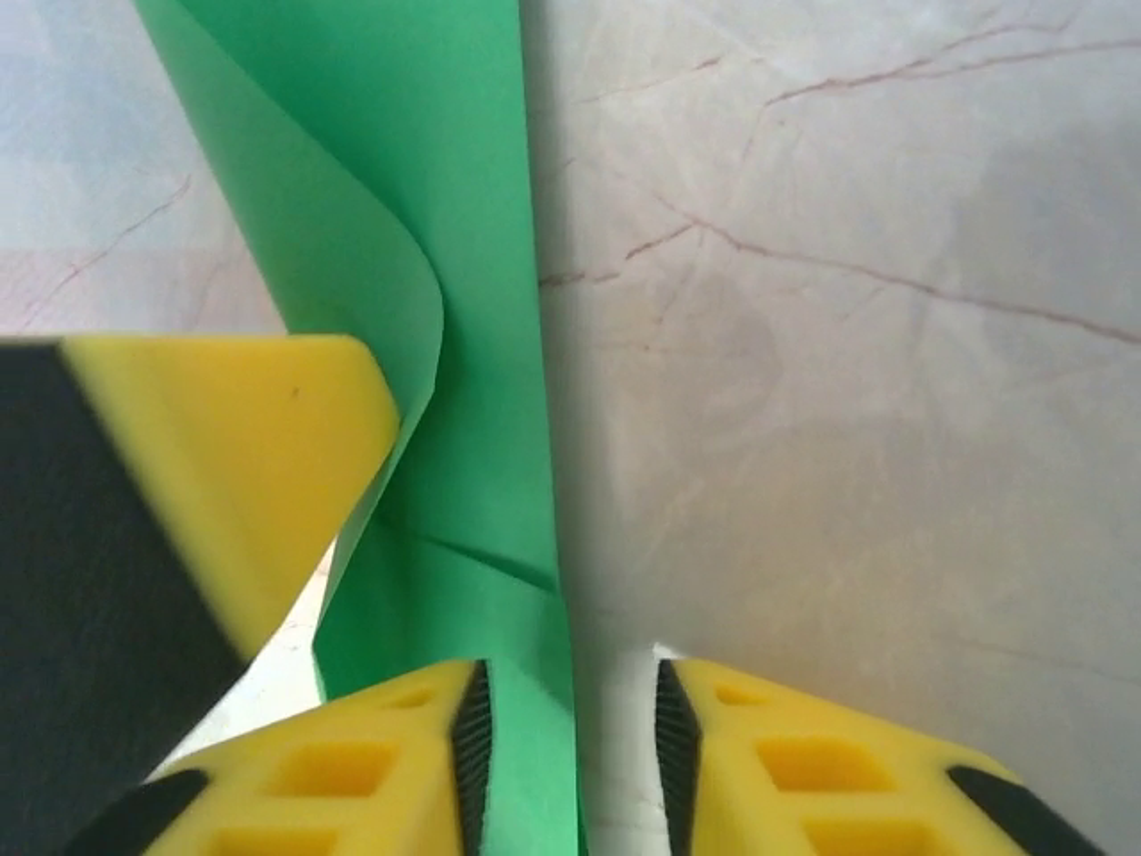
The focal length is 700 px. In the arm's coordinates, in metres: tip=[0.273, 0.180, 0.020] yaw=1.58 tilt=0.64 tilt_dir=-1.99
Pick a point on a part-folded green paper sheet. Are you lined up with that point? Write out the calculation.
Part-folded green paper sheet: pixel (359, 123)
Where the gripper would land if lowered straight down: (621, 653)
Offset right in the picture: about -0.040 m
Offset up in the picture: about 0.077 m
Picture right, in the arm's axes = (cos(yaw), sin(yaw)) = (cos(1.58), sin(1.58)) = (-0.009, 1.000)
Picture up, in the arm's axes = (-sin(yaw), cos(yaw)) = (-1.000, -0.009)
Move = offset right * picture right + offset up * picture up = -0.040 * (-0.009, 1.000) + 0.077 * (-1.000, -0.009) = (-0.077, -0.041) m
New position = tip + move = (0.273, 0.180) + (-0.077, -0.041) = (0.196, 0.139) m
Length of the move = sqrt((-0.077)^2 + (-0.041)^2) = 0.087 m
Lined up (within 0.02 m)? 0.087 >= 0.02, so no
